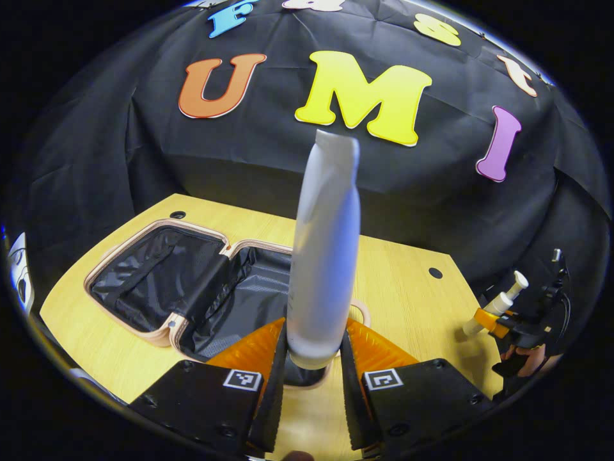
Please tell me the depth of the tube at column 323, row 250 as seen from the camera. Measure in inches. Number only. 3.2
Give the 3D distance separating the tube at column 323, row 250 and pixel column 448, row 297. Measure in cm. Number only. 56.4
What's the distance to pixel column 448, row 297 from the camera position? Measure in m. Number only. 0.439
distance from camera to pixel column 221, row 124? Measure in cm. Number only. 49.7
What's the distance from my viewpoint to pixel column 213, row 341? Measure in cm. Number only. 24.7
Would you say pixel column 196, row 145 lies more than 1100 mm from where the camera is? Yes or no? No.
